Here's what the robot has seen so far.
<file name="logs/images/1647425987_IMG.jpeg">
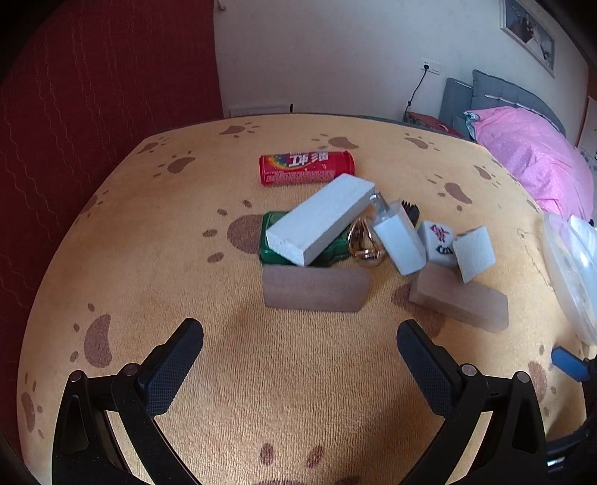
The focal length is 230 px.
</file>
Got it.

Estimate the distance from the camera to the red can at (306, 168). 202mm
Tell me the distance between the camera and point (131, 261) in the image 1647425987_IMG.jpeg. 162mm
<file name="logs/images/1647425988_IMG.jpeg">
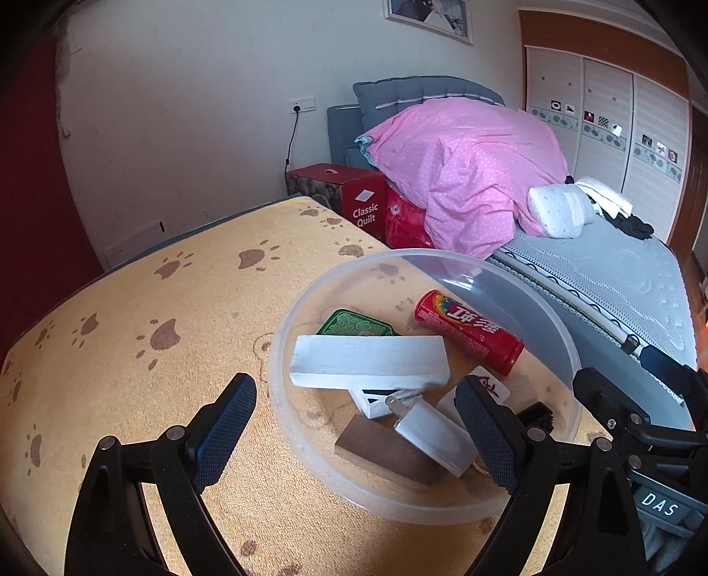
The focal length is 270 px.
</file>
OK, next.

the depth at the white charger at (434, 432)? 119mm
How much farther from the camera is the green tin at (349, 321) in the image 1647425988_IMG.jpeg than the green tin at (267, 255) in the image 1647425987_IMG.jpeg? 61mm
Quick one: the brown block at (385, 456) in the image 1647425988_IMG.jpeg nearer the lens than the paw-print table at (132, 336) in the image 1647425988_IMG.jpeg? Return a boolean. true
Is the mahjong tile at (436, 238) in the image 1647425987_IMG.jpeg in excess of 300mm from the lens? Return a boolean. false
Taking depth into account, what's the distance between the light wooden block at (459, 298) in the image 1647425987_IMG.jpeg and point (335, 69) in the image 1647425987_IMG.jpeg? 1509mm
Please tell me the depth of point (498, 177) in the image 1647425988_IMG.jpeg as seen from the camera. 846mm
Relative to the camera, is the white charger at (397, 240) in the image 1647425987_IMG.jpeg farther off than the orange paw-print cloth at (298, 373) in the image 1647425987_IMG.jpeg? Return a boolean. true
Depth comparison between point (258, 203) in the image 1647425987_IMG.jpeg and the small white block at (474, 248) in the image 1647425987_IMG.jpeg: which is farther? point (258, 203) in the image 1647425987_IMG.jpeg
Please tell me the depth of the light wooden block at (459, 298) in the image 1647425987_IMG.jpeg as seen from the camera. 129mm
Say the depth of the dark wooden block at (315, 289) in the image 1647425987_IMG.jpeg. 124mm
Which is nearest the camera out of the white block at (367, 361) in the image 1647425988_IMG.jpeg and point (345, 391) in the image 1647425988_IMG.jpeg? the white block at (367, 361) in the image 1647425988_IMG.jpeg
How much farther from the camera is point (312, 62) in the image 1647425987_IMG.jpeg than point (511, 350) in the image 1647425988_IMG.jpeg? 870mm
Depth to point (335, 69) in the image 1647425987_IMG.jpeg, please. 1073mm
